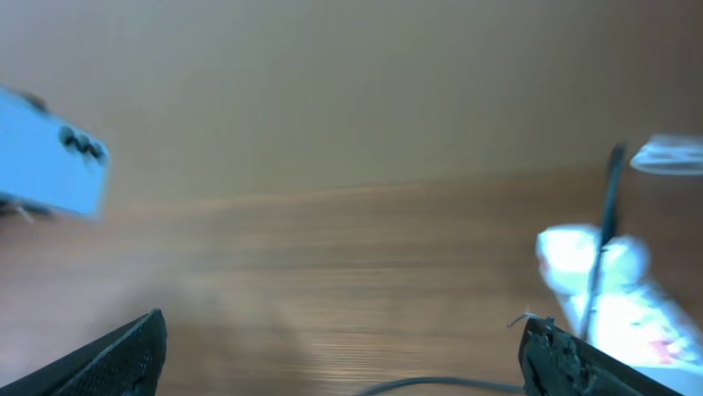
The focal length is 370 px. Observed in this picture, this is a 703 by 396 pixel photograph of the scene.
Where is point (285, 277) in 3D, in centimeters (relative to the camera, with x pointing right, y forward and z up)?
(-8.0, 43.9, -9.5)

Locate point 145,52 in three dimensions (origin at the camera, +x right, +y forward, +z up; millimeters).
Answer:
(-339, 596, 239)

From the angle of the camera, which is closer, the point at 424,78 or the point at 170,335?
the point at 170,335

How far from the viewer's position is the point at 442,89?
1.824 feet

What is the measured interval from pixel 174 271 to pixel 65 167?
0.232 metres

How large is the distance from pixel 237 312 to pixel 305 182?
1.012ft

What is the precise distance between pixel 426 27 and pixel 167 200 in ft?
1.871

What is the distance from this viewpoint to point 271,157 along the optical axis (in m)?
0.647

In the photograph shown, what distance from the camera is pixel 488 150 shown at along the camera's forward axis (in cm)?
58.9

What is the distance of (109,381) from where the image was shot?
2.82 inches

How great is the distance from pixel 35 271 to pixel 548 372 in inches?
27.61

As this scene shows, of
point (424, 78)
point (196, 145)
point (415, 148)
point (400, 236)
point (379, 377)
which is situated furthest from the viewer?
point (196, 145)

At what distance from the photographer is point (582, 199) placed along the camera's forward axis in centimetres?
49.8

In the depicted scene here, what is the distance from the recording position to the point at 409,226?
503mm

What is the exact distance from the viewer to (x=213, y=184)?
0.690m

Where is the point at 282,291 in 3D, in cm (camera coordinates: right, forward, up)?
(-7.8, 41.5, -10.5)

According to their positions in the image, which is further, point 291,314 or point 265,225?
point 265,225

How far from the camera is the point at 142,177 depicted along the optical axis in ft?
2.321

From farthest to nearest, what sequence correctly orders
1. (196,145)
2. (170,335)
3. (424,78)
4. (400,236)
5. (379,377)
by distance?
(196,145)
(424,78)
(400,236)
(170,335)
(379,377)

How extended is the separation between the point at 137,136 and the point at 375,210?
1.525 feet

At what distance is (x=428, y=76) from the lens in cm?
55.1

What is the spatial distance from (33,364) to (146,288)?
12.7cm

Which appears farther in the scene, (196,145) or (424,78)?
(196,145)
